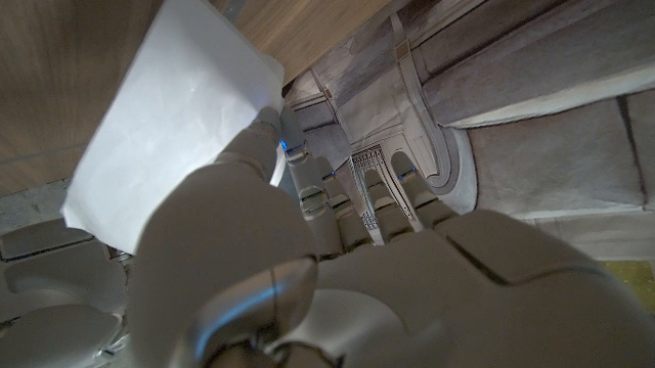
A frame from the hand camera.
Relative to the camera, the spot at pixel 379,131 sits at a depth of forty-six centimetres.
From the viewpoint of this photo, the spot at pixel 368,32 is forty-two centimetres away.
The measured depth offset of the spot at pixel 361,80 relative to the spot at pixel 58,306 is thirty-one centimetres.
